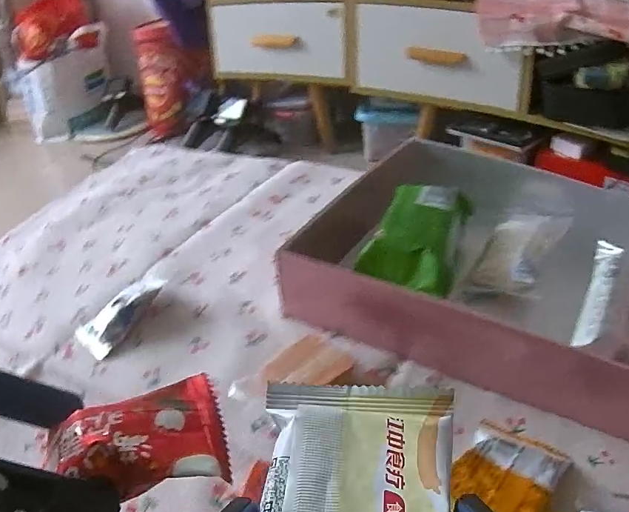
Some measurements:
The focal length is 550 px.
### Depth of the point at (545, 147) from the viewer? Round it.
approx. 43 in

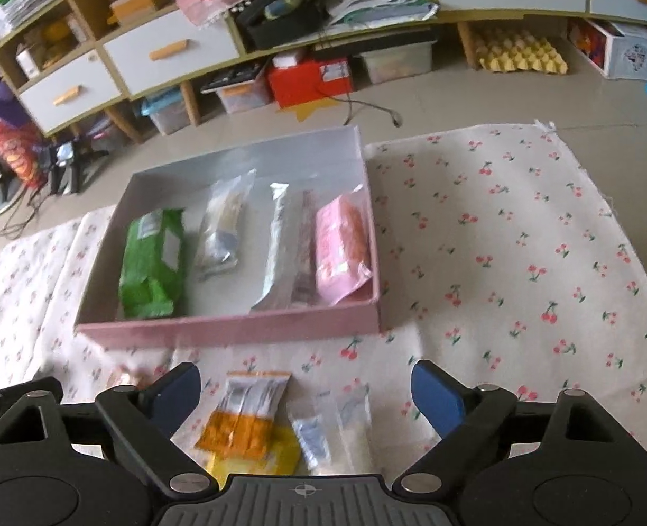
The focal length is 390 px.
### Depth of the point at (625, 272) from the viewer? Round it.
approx. 10 in

